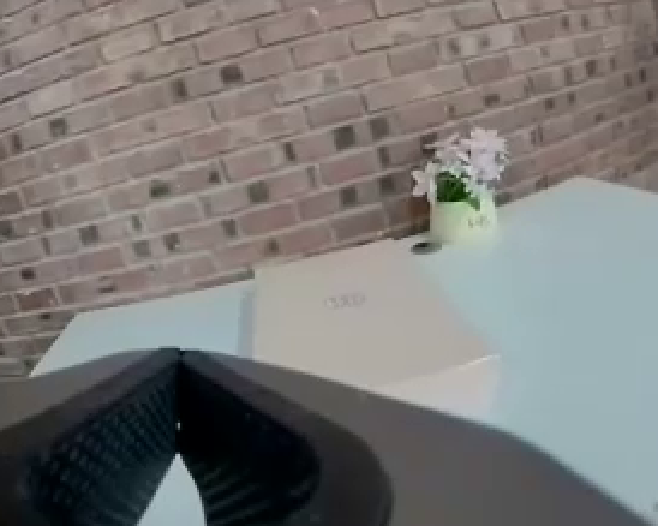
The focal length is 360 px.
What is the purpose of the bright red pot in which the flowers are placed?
The pot holding the flowers is not bright red but a pale yellow-green.
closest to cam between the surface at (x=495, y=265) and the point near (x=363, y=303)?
Between the surface at (x=495, y=265) and the point near (x=363, y=303), the one more in the foreground is the point near (x=363, y=303).
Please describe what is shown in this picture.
The picture shows a robot gripper in front of a white table that holds a pale box and a small potted plant with flowers, with a brick wall behind it.
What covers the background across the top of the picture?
It is a brick wall.
